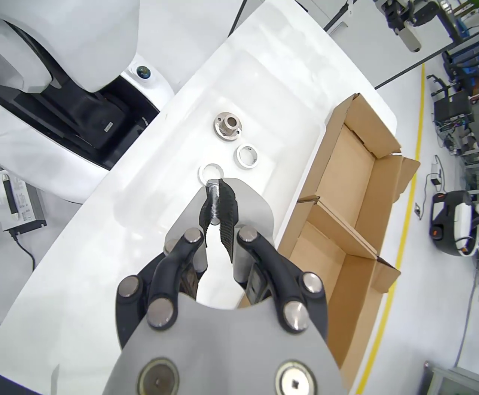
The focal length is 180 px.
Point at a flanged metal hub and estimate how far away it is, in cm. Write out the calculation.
Pixel: (226, 127)
Endpoints: (215, 118), (239, 134)
Size in pixels = √((239 - 215)² + (134 - 118)²) = 29 px
Actual size ≈ 5.4 cm
Distance from the camera = focal length × actual size / size in pixels = 180 × 5.4 / 29 = 33.5 cm
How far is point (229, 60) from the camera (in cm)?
36.7
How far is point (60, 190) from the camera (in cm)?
52.3
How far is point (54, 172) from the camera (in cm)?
50.3
